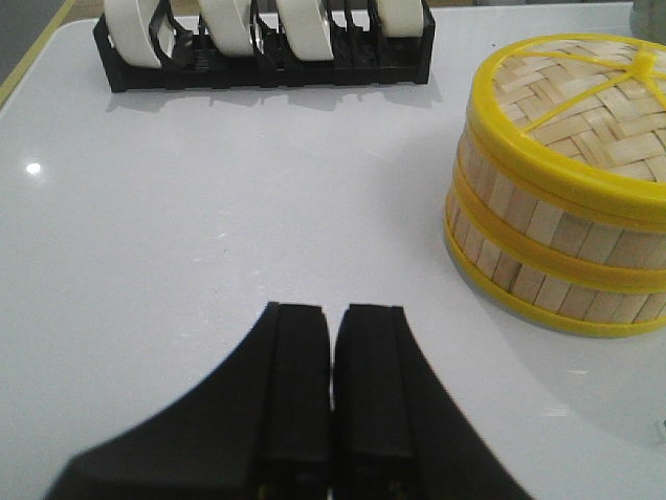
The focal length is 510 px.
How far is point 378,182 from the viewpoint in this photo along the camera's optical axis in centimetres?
52.8

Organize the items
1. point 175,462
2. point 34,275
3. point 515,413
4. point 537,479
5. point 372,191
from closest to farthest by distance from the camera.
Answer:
point 175,462 < point 537,479 < point 515,413 < point 34,275 < point 372,191

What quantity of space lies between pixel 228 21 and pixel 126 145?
7.49 inches

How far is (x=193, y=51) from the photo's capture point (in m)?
0.675

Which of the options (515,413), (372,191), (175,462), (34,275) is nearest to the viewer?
(175,462)

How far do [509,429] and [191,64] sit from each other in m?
0.558

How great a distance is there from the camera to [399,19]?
1.976 ft

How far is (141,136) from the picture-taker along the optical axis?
1.907 ft

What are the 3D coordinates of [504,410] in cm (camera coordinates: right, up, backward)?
(11.8, -11.0, -36.2)

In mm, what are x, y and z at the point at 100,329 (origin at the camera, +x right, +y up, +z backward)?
(-182, -62, -407)

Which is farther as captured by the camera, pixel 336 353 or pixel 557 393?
pixel 557 393

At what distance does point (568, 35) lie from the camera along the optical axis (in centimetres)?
43.7

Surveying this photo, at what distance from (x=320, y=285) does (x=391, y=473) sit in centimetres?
36.1

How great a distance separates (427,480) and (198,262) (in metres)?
0.406

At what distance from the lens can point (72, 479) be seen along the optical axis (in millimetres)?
62

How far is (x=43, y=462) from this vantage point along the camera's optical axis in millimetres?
339

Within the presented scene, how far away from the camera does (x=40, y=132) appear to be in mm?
588

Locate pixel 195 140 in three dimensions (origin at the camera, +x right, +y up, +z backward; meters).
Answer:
(-0.156, 0.123, -0.577)

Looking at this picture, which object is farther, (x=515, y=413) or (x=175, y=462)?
(x=515, y=413)

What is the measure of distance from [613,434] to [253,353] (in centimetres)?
34.3

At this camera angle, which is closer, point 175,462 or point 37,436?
point 175,462

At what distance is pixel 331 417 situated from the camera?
0.083 metres

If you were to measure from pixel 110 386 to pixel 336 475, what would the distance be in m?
0.341
